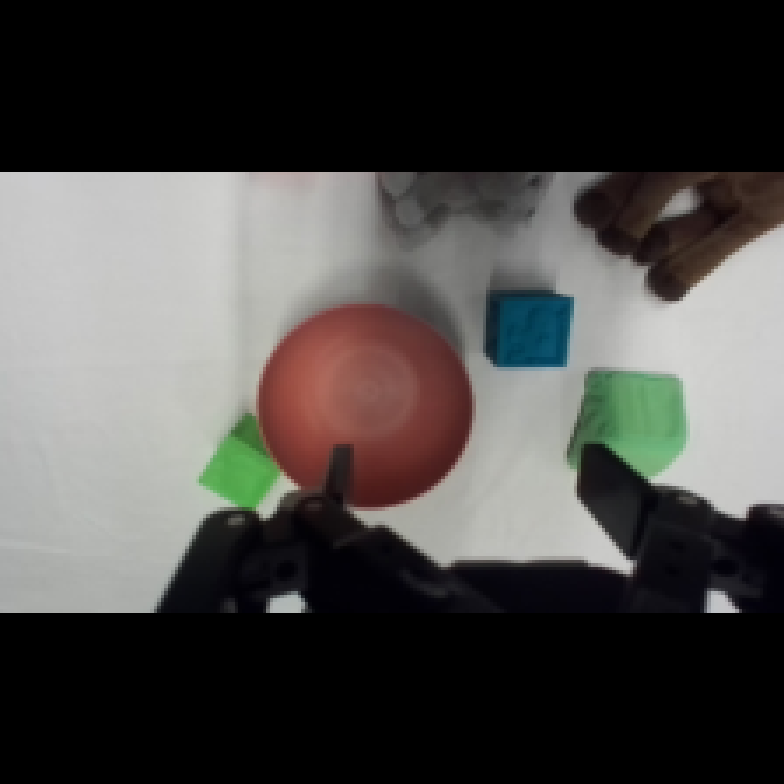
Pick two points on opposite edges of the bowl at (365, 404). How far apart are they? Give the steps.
True size ≈ 17.9 cm
Edge pixels: (264, 368), (468, 441)
Size in pixels = √((468 − 264)² + (441 − 368)²) = 217 px
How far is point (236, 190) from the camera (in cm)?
35.2
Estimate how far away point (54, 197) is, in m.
0.356
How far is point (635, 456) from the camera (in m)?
0.367
